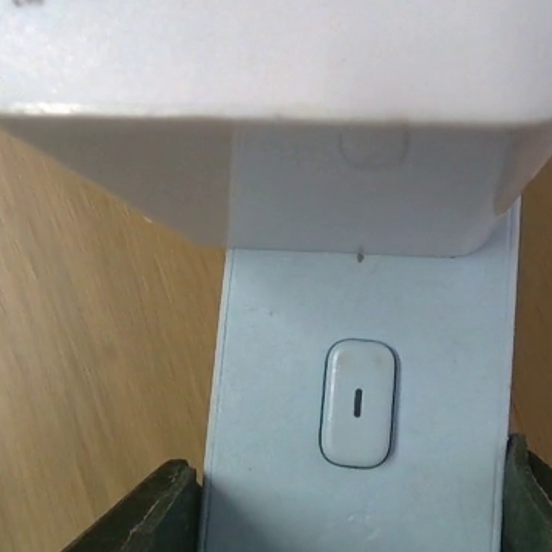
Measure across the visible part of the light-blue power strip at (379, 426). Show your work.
Real size ≈ 4.2 cm
Endpoints: (208, 415), (508, 435)
Size in pixels = √((508 − 208)² + (435 − 415)²) = 301 px
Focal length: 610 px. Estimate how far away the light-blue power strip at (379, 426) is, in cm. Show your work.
Depth = focal length × real size ÷ size in pixels = 610 × 4.2 ÷ 301 = 8.5 cm
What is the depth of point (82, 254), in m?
0.115
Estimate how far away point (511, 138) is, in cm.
4.3
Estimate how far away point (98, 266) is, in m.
0.115
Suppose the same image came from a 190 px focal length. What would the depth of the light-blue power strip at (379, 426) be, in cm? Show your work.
Depth = focal length × real size ÷ size in pixels = 190 × 4.2 ÷ 301 = 2.7 cm
